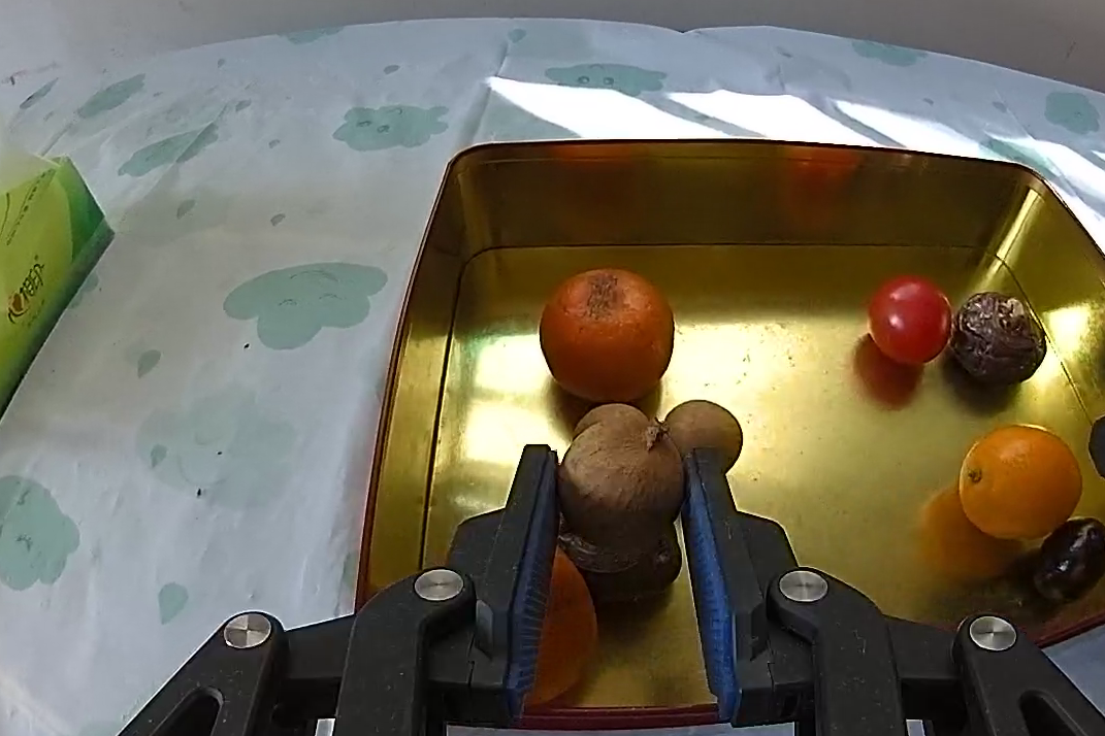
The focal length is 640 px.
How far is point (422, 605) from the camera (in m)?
0.070
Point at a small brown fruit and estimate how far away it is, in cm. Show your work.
Position in the image: (696, 422)
Edge pixels: (667, 416), (742, 445)
Span in the image = √((742 − 667)² + (445 − 416)²) = 80 px
True span ≈ 2.2 cm
Distance from the camera = focal length × true span ÷ span in the image = 640 × 2.2 ÷ 80 = 17.6 cm
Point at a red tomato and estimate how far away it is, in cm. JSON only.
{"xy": [909, 310], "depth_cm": 19.8}
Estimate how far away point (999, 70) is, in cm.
39.5
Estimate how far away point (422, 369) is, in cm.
17.4
